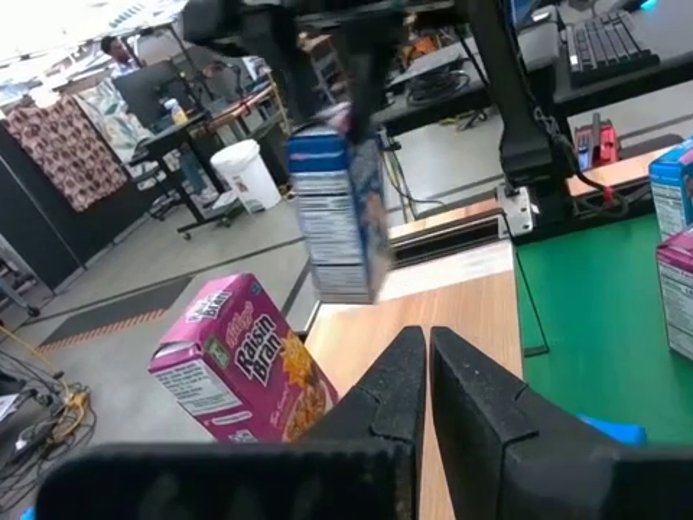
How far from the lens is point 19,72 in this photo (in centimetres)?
492.3

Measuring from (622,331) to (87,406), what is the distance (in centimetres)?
296.0

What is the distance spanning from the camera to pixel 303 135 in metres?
0.28

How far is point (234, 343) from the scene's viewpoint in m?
0.27

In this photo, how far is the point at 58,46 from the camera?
5.06m

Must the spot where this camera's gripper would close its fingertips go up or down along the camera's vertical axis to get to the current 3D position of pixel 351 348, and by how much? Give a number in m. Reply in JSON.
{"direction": "down", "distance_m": 0.055}

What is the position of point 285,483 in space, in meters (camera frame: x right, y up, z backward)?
(-0.005, -0.017, -0.036)

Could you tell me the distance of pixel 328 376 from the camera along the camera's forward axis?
37.9 cm

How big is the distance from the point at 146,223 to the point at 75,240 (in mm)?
861

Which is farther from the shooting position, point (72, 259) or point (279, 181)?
point (72, 259)

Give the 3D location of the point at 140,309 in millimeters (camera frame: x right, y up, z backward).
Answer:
(-1517, -371, -3588)

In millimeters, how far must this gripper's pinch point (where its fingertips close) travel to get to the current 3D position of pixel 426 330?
267

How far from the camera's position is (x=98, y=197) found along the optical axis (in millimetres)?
5203

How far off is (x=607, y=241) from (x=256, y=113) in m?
4.77

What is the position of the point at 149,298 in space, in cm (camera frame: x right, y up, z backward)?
(-150.3, -29.5, -370.9)

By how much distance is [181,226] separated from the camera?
4832mm

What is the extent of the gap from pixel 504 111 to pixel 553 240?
194 millimetres

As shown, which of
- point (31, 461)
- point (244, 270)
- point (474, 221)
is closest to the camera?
point (474, 221)

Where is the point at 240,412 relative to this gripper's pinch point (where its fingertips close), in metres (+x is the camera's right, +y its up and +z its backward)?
(-0.078, -0.066, -0.160)

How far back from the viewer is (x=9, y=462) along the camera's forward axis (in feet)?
8.40

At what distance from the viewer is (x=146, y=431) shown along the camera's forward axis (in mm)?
2270

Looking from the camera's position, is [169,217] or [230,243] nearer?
[230,243]

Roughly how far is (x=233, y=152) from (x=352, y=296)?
3831 millimetres

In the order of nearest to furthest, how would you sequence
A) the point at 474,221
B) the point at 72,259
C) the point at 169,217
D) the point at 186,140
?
1. the point at 474,221
2. the point at 186,140
3. the point at 72,259
4. the point at 169,217

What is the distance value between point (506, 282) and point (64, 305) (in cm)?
496.7

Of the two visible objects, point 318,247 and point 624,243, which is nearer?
point 318,247

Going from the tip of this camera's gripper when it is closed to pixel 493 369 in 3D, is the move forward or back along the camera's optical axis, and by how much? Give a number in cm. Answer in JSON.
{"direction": "back", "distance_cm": 2.8}
